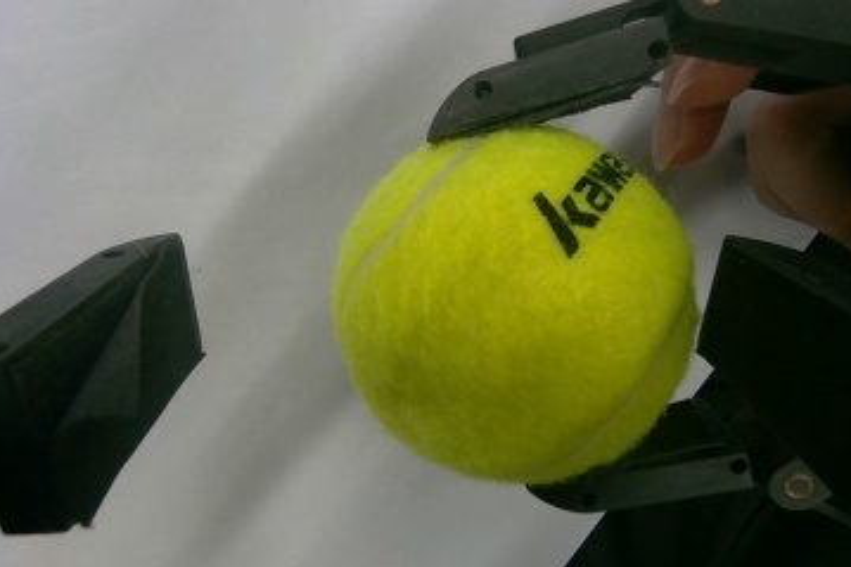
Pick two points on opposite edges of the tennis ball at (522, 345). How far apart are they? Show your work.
Actual size ≈ 6.5 cm
Edge pixels: (487, 136), (545, 482)
Size in the image = sqrt((545 - 487)^2 + (482 - 136)^2) = 351 px
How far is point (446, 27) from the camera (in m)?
0.159
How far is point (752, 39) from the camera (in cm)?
8.4
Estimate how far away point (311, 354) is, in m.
0.167
